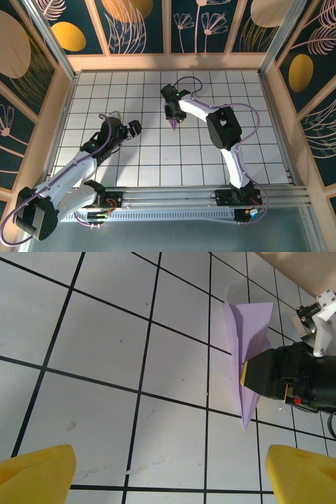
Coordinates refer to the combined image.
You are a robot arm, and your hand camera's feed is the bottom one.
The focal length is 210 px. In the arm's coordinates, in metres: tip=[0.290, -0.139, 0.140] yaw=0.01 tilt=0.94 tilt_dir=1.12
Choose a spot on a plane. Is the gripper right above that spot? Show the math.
Plane: pixel (244, 331)
Going straight down, the gripper lands at: (98, 454)
Error right in the image: about 0.231 m
Error up in the image: about 0.210 m
Image right, in the arm's axes = (cos(yaw), sin(yaw)) = (cos(0.01), sin(0.01)) = (1.000, 0.010)
Image up, in the arm's axes = (-sin(yaw), cos(yaw)) = (-0.010, 1.000)
Move = error right * image right + error up * image up = 0.231 * (1.000, 0.010) + 0.210 * (-0.010, 1.000) = (0.229, 0.212) m
New position = tip + move = (0.290, -0.139) + (0.229, 0.212) = (0.519, 0.073) m
Length of the move = sqrt(0.229^2 + 0.212^2) = 0.312 m
Lined up (within 0.02 m)? 0.312 >= 0.02, so no
